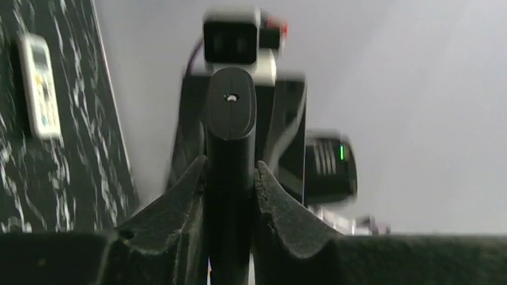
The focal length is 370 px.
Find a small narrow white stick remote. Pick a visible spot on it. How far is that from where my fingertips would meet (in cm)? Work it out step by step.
Where the fingertips would meet: pixel (230, 164), depth: about 14.9 cm
Small narrow white stick remote: pixel (32, 44), depth: about 48.0 cm
Ahead = object depth - fingertip depth = 48.0 - 14.9 = 33.1 cm
Right of the fingertips: about -26.3 cm
Down from the fingertips: about -11.7 cm
Distance = sqrt(ahead^2 + right^2 + down^2) = sqrt(33.1^2 + (-26.3)^2 + (-11.7)^2) = 43.9 cm
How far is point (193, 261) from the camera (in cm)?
7.1
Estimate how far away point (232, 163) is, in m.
0.098
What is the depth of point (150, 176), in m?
0.853
